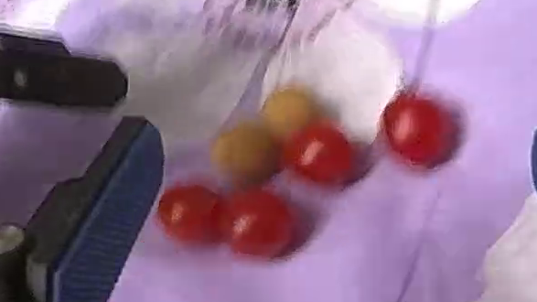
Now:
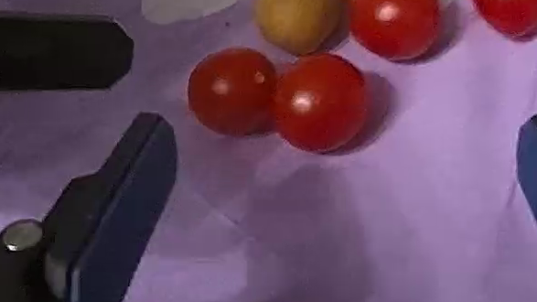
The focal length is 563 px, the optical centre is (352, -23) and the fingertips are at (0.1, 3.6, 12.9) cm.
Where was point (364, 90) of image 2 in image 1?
[292, 214]
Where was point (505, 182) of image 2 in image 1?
[397, 286]
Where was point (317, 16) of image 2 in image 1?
[258, 157]
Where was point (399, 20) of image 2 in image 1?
[322, 161]
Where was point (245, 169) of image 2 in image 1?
[198, 273]
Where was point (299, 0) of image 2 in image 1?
[244, 145]
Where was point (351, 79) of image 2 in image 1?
[283, 205]
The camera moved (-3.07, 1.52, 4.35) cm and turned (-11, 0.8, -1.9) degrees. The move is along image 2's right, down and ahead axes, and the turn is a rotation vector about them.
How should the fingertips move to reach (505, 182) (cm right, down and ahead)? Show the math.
Same point in image 1: (397, 286)
Lens distortion: large, but it mostly cancels out here
With the camera's turn undone = (397, 286) rotated by (11, -0.8, 1.9) degrees = (378, 158)
Parallax in x = 378 - 505 = -127 px
Pixels from centre = 378 - 352 = 26 px
Depth = (focal length × move right - pixels from centre × move ahead) / parallax = (563 × (-3.07) - 26 × 4.35) / (-127) = (-1728.41 - 113.1) / (-127) = -1841.51 / (-127) = 14.5 cm
Right of the camera ≈ 4.2 cm
Down from the camera ≈ 5.7 cm
From the fingertips = (right, down, depth) - fingertips = (4.2, 5.7, 14.5) - (0.1, 3.6, 12.9) = (4.1, 2.1, 1.6) cm
Between the fingers? no
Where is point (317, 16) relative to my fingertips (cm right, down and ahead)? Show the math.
Same point in image 1: (258, 157)
Lens distortion: too large to triangulate
Estimated depth ≈ 18.0 cm
Right of the camera = (x - centre x) × depth / focal length = (317 - 352) × 18.0 / 563 = -1.1 cm
Down from the camera = (y - centre y) × depth / focal length = (16 - (-23)) × 18.0 / 563 = 1.2 cm
From the fingertips = (right, down, depth) - fingertips = (-1.1, 1.2, 18.0) - (0.1, 3.6, 12.9) = (-1.2, -2.4, 5.1) cm
Between the fingers? no
